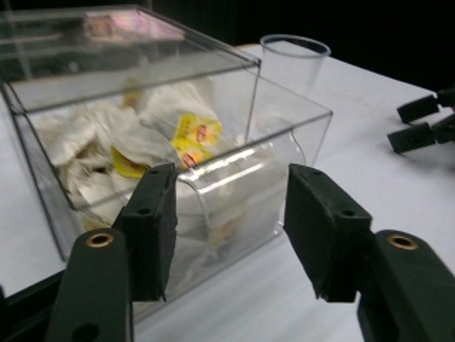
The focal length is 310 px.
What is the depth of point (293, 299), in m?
0.20
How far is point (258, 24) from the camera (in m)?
1.43
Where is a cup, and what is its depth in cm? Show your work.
Location: (280, 66)
Opposite edges: (262, 46), (319, 72)
Apparent size = sqrt((319 - 262)**2 + (72 - 46)**2) = 63 px
Actual size ~ 6.3 cm
Depth = focal length * actual size / apparent size = 310 * 6.3 / 63 = 31.0 cm
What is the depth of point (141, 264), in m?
0.07
